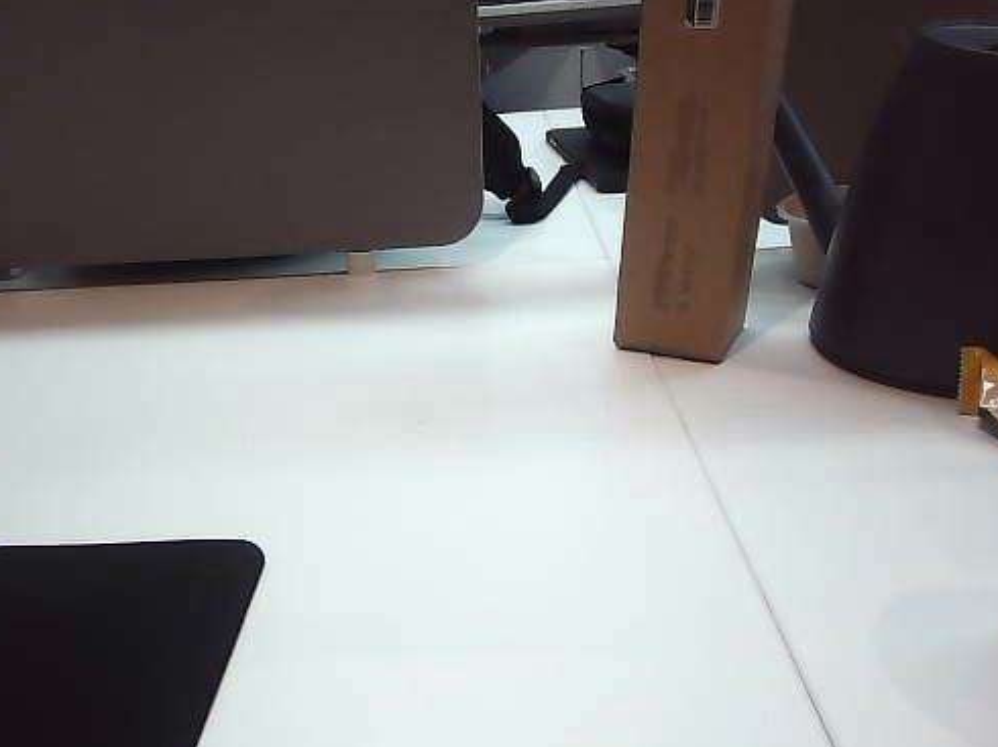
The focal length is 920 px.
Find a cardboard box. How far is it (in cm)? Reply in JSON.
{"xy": [697, 165], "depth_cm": 50.8}
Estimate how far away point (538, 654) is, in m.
0.34
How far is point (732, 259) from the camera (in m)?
0.52
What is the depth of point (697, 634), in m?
0.34
